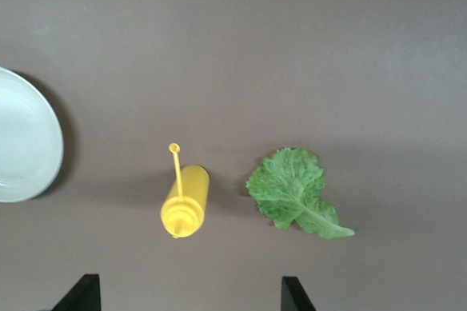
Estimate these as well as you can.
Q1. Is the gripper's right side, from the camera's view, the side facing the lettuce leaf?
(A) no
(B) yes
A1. B

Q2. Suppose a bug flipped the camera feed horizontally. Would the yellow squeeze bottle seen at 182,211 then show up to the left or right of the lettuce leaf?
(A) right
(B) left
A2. A

